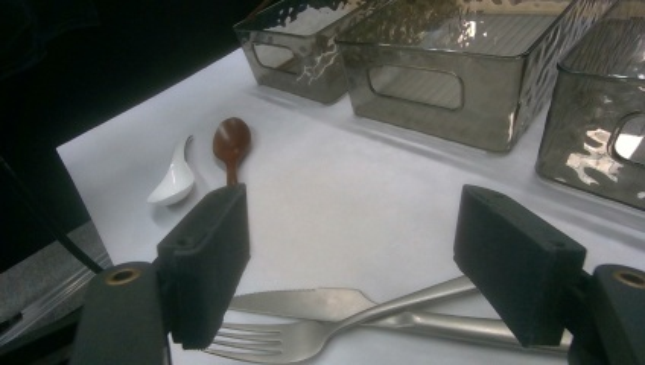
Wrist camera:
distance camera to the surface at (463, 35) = 40 cm.
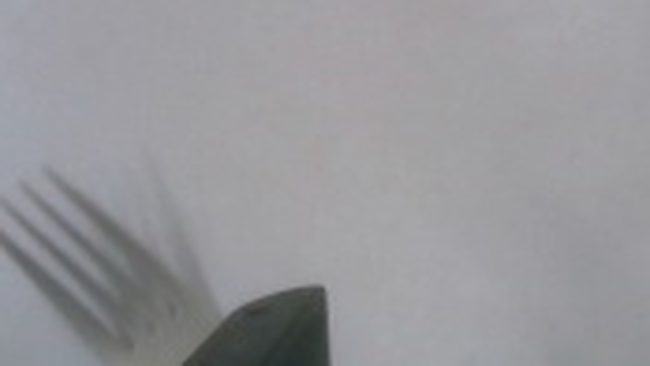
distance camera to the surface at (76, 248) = 21 cm.
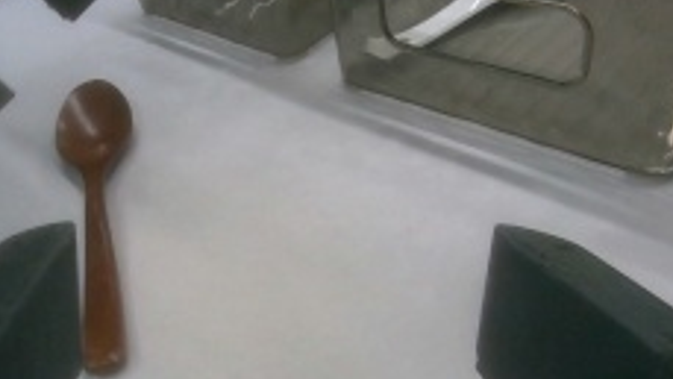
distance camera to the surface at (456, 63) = 27 cm.
